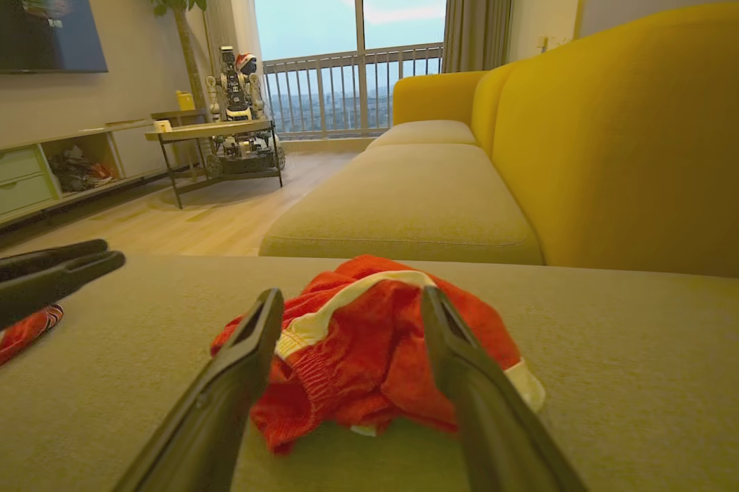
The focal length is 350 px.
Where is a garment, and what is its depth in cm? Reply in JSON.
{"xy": [350, 377], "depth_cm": 20.5}
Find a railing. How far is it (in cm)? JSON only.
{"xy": [322, 105], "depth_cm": 404.1}
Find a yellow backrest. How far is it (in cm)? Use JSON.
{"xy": [642, 150], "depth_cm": 46.1}
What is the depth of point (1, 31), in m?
1.871
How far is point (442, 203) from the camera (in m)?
0.769
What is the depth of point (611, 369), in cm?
26.4
